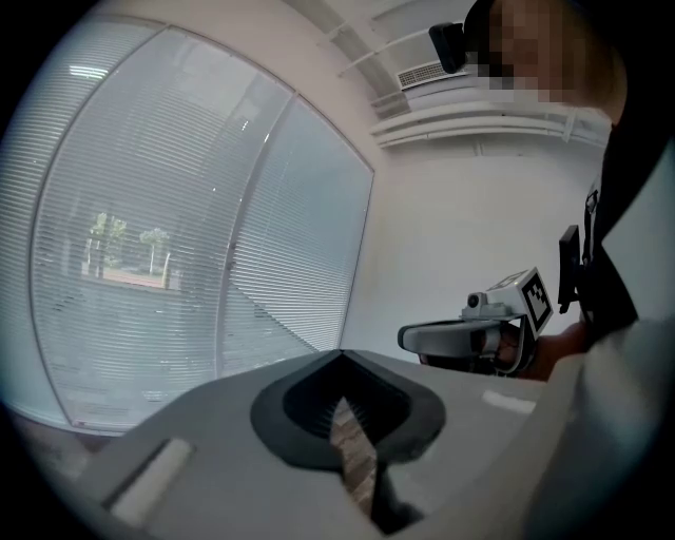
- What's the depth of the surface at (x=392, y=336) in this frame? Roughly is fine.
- 1.3 m
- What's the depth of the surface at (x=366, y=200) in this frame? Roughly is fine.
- 1.6 m
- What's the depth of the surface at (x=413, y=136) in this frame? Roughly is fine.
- 1.4 m
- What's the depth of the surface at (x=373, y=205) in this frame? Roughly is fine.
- 1.6 m
